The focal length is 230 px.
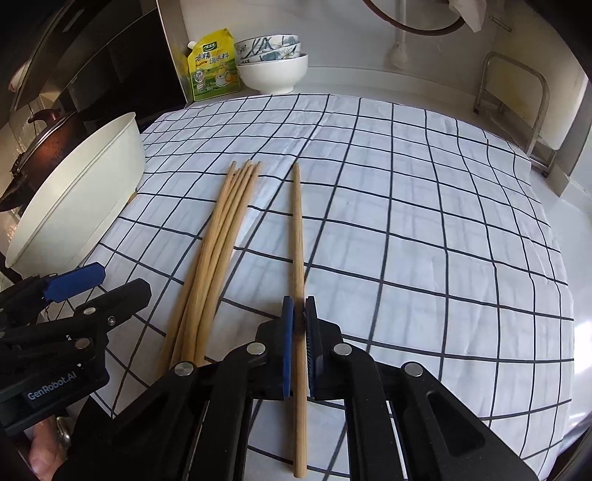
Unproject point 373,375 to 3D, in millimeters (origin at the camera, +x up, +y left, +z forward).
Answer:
(-39, -24, 62)

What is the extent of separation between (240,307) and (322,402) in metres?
0.075

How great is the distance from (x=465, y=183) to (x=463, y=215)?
53 millimetres

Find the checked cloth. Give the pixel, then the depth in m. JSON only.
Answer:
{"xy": [425, 229], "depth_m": 0.153}

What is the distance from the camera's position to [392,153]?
0.211 meters

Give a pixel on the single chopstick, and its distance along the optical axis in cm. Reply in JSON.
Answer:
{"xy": [296, 236], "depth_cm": 15.7}

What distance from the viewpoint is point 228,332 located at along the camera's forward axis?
0.414 ft

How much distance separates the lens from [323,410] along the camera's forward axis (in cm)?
9.7

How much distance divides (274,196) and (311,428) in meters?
0.170

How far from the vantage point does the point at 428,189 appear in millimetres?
177

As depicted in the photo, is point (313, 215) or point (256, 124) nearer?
point (313, 215)

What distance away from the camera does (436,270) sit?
0.134 m

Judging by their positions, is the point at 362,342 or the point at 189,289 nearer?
the point at 362,342

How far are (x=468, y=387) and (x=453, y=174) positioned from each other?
0.200 meters

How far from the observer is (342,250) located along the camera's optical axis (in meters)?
0.150

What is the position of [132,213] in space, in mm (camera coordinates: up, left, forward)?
(44, 185, 203)

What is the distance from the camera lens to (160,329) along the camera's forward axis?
0.420 ft

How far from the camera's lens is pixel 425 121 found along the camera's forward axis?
232 mm

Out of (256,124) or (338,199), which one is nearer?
(338,199)
